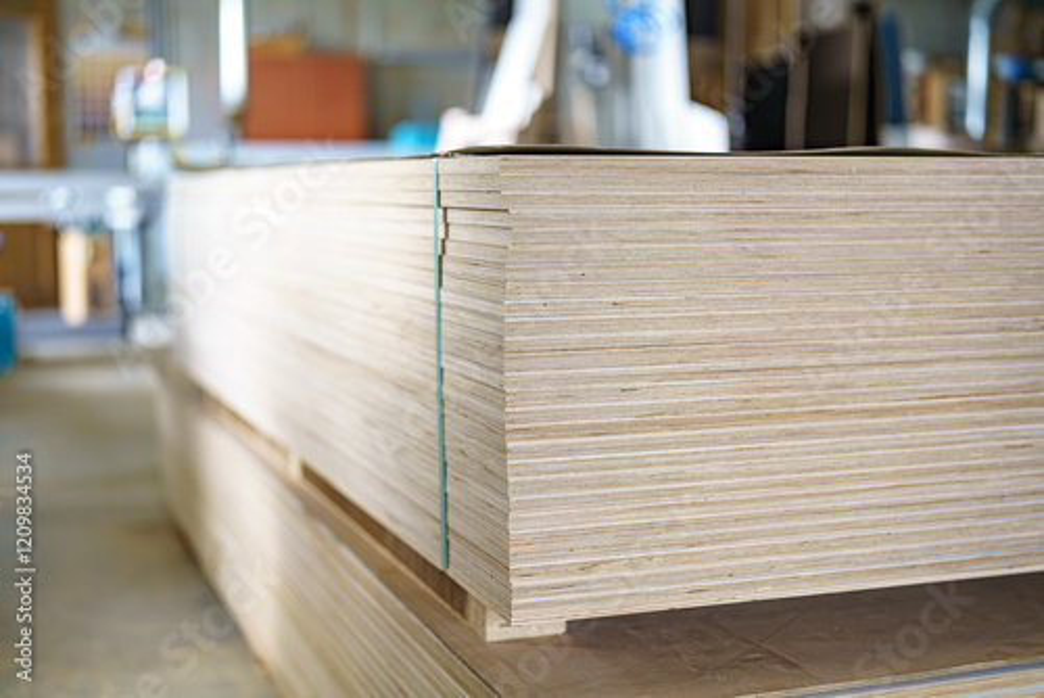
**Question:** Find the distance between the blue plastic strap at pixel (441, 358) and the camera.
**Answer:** 2.101 m

